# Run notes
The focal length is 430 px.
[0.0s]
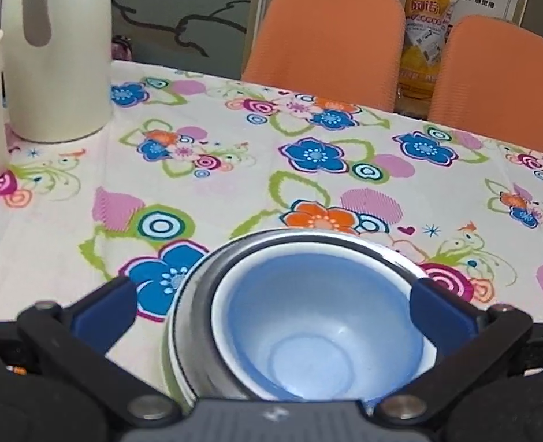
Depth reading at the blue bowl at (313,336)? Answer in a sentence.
The blue bowl at (313,336) sits 25 cm from the camera.
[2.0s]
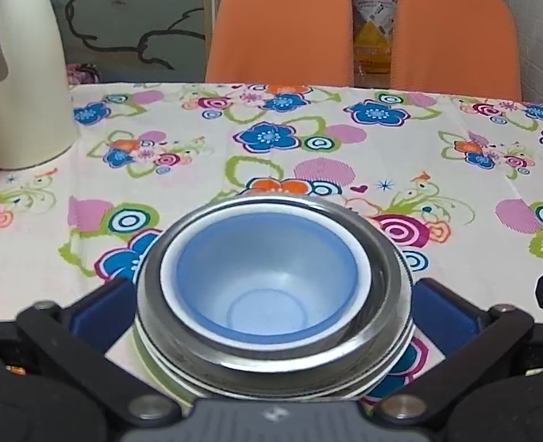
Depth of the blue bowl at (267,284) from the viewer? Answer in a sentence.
The camera's distance to the blue bowl at (267,284) comes out to 28 cm.
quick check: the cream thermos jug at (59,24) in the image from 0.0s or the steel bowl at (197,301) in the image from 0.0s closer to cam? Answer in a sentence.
In the comparison between the cream thermos jug at (59,24) in the image from 0.0s and the steel bowl at (197,301) in the image from 0.0s, the closer to the camera is the steel bowl.
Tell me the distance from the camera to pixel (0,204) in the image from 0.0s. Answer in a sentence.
The camera's distance to pixel (0,204) in the image from 0.0s comes out to 33 cm.
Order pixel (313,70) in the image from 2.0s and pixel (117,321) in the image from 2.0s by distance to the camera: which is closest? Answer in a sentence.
Between pixel (313,70) in the image from 2.0s and pixel (117,321) in the image from 2.0s, the one closer to the camera is pixel (117,321) in the image from 2.0s.
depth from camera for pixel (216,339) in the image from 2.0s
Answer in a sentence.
Pixel (216,339) in the image from 2.0s lies at roughly 20 cm from the camera.
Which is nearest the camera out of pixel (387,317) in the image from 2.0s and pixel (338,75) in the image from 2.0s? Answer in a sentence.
In the depth comparison of pixel (387,317) in the image from 2.0s and pixel (338,75) in the image from 2.0s, the closer one is pixel (387,317) in the image from 2.0s.
